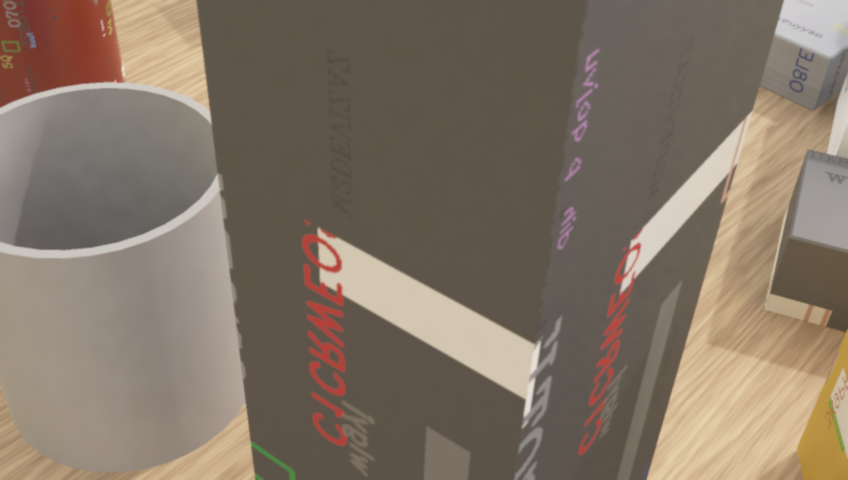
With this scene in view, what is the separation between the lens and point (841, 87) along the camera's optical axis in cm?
49.7

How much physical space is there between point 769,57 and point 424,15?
392 millimetres

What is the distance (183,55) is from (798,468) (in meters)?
0.332

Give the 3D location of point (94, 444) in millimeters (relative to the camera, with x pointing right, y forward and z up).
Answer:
(-98, 314, -61)

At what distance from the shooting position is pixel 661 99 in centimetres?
15.6

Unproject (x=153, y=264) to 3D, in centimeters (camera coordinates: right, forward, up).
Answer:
(-7.1, 27.6, -0.6)

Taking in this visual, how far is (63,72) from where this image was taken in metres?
0.415

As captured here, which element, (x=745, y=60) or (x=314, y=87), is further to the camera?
(x=745, y=60)

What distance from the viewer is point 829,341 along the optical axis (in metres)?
0.375

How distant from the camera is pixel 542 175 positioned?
13.7 centimetres

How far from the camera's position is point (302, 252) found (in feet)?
0.595

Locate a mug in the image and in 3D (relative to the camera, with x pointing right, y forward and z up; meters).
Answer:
[125, 310], at (-0.080, 0.281, -0.019)

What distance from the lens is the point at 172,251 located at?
10.94 inches

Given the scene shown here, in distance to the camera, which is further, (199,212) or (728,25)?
(199,212)

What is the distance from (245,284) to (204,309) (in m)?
0.106

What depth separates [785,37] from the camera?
0.478m

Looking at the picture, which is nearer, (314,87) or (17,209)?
(314,87)

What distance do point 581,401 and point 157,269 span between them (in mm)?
133
